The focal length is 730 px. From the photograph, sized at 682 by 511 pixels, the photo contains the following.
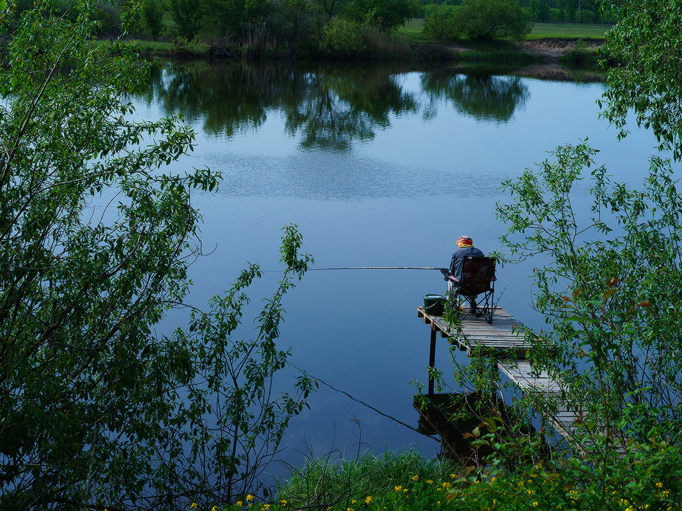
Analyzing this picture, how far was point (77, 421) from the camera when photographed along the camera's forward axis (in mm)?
5129

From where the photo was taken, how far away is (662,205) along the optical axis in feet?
23.5

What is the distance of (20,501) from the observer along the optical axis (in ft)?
17.5

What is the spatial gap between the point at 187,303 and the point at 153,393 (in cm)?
636

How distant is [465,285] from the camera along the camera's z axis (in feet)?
33.6

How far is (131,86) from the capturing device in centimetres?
622

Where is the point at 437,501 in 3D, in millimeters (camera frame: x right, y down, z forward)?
(713, 1819, 5421)

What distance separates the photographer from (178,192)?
5.93 metres

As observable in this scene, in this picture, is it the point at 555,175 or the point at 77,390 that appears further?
the point at 555,175

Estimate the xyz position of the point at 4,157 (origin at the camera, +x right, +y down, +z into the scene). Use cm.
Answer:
(-250, -73, 547)

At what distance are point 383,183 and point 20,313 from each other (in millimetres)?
15922

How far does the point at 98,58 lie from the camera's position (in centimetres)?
622

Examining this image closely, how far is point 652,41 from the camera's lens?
7.73 m

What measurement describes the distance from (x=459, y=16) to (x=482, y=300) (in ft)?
180

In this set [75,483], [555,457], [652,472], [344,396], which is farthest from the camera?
[344,396]

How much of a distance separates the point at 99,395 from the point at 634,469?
3970 millimetres

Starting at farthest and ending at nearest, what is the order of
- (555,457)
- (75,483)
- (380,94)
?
(380,94), (75,483), (555,457)

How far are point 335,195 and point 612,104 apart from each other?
11.6 meters

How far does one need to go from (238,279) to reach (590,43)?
62.2 m

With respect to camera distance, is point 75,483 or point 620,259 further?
point 620,259

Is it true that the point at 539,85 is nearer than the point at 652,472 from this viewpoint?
No

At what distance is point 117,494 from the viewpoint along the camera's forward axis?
6126 mm

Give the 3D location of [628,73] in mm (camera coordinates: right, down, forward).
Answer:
(3174, -2014, 8089)
